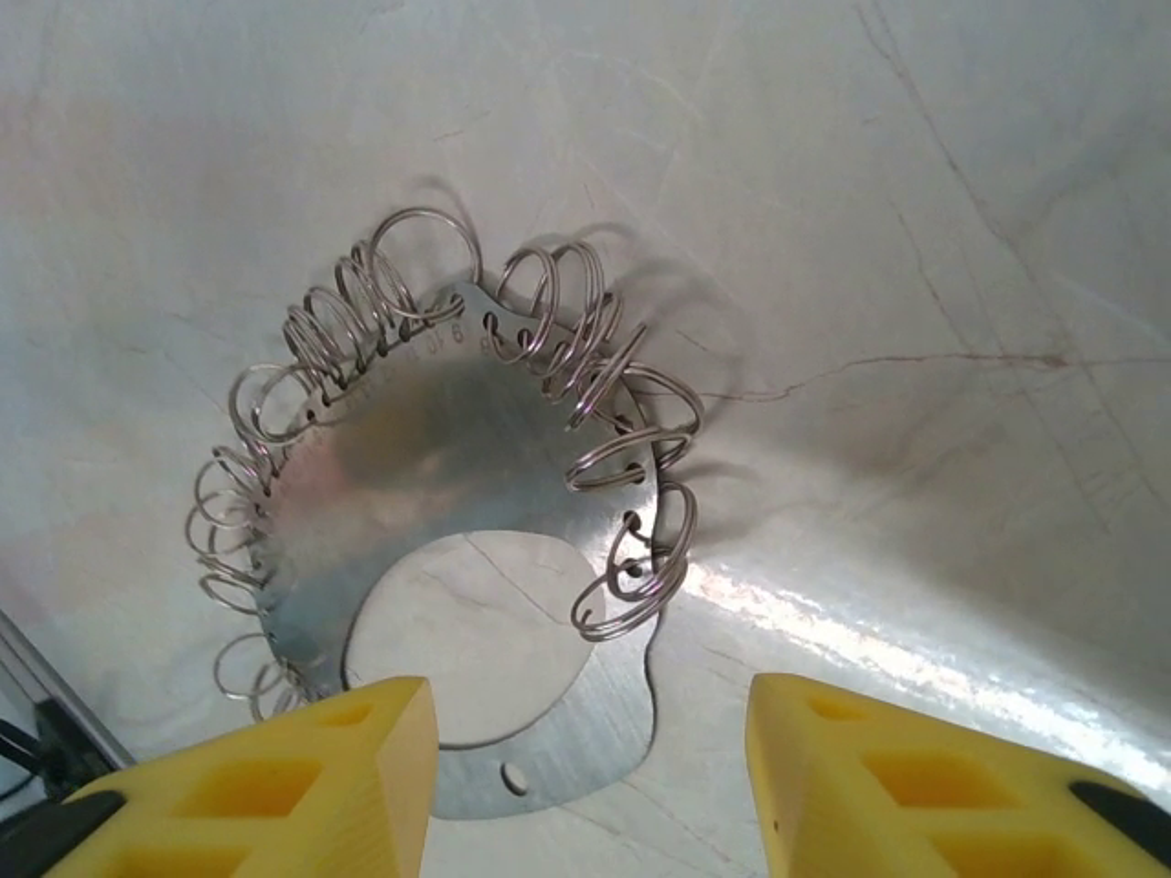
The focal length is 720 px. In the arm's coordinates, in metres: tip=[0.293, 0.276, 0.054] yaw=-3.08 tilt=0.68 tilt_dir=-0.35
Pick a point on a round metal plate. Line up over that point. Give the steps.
Round metal plate: pixel (445, 443)
Spot straight below the gripper: (737, 594)
Offset right in the image ≈ -0.073 m
Offset up in the image ≈ 0.020 m
Image right, in the arm's axes = (cos(yaw), sin(yaw)) = (cos(-3.08), sin(-3.08)) = (-0.998, -0.062)
Image up, in the arm's axes = (-sin(yaw), cos(yaw)) = (0.062, -0.998)
Move = offset right × image right + offset up × image up = -0.073 × (-0.998, -0.062) + 0.020 × (0.062, -0.998) = (0.074, -0.015) m
Goal = tip + move = (0.293, 0.276) + (0.074, -0.015) = (0.367, 0.261) m
Length of the move = √(0.074² + (-0.015)²) = 0.076 m
Lined up to begin with (within 0.02 m)? 0.076 ≥ 0.02, so no
